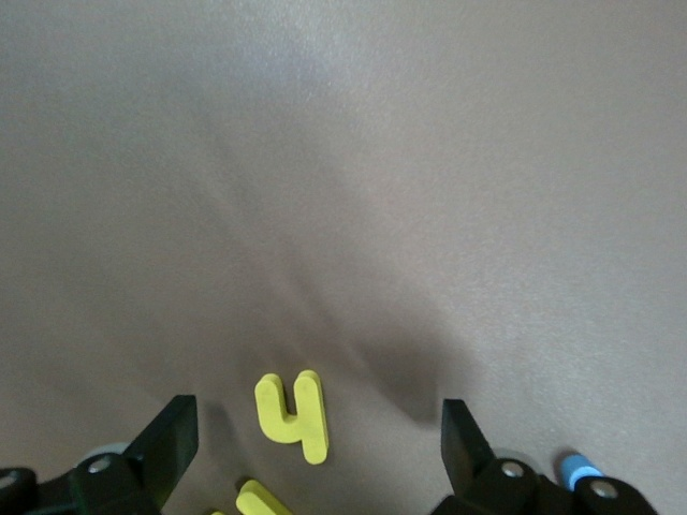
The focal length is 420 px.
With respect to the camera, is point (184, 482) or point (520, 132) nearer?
point (520, 132)

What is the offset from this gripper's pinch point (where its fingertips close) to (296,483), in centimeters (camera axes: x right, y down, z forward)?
(-0.9, 2.4, -0.3)

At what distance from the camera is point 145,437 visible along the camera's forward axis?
0.119 metres

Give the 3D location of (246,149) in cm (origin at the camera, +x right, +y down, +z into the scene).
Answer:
(-3.5, -4.0, 14.7)

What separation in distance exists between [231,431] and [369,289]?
0.254 ft

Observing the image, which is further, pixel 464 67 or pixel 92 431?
pixel 92 431

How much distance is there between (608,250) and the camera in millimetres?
145

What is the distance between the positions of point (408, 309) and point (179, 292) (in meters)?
0.084

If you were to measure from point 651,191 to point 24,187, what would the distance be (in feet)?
0.734

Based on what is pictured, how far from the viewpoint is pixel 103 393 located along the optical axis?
6.30 inches

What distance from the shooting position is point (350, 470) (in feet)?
0.523

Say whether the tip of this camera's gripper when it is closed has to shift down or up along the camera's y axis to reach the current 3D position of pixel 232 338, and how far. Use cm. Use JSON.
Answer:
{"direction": "up", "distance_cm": 3.4}

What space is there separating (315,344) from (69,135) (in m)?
0.117

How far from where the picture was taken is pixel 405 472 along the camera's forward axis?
15.8 cm

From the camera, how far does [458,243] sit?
147 mm

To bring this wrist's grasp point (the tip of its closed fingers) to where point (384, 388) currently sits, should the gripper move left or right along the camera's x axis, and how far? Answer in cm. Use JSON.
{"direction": "right", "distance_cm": 2.4}

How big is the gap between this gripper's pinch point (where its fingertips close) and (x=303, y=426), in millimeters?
15

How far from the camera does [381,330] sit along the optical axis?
152 mm

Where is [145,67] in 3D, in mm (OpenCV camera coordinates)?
(-71, -68, 145)

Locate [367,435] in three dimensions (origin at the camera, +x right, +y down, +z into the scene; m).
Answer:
(0.008, 0.066, 0.157)

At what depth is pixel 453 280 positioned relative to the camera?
149mm

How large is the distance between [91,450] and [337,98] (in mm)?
165

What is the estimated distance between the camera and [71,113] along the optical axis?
14.8 centimetres

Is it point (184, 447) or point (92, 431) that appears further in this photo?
point (92, 431)

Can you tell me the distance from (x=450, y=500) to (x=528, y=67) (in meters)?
0.133
